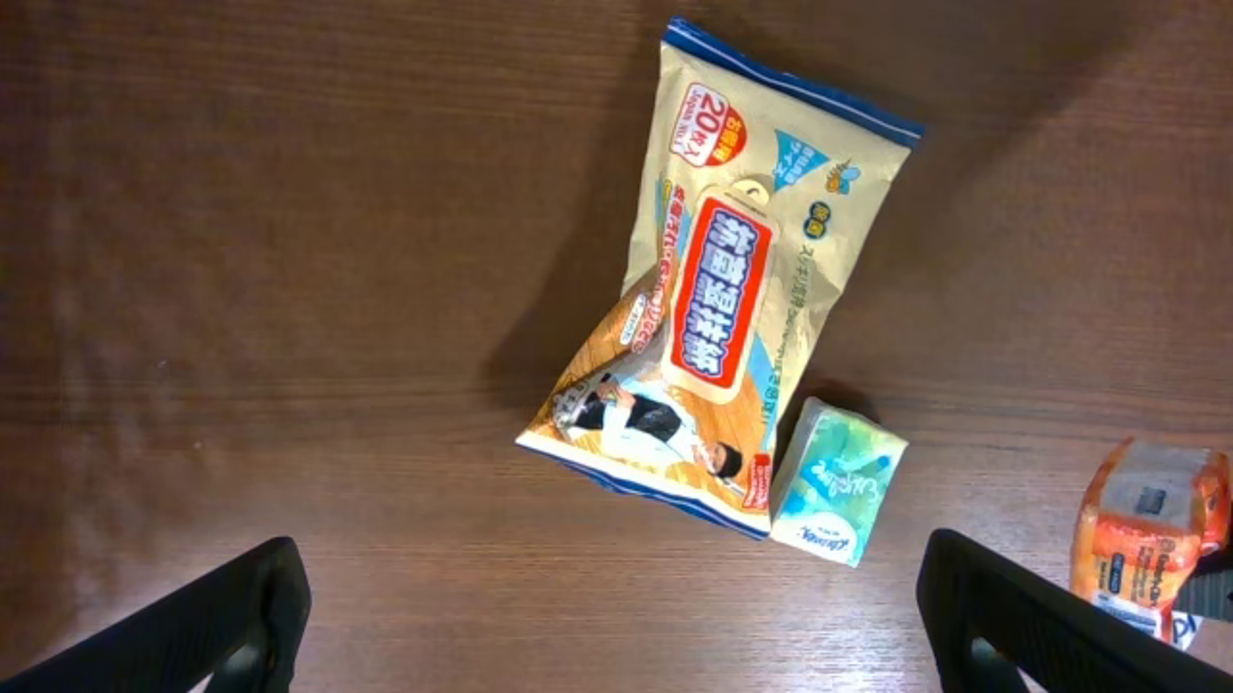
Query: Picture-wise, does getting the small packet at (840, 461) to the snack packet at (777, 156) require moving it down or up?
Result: up
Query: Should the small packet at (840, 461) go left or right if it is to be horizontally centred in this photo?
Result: left
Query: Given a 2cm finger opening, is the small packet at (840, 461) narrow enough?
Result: No.
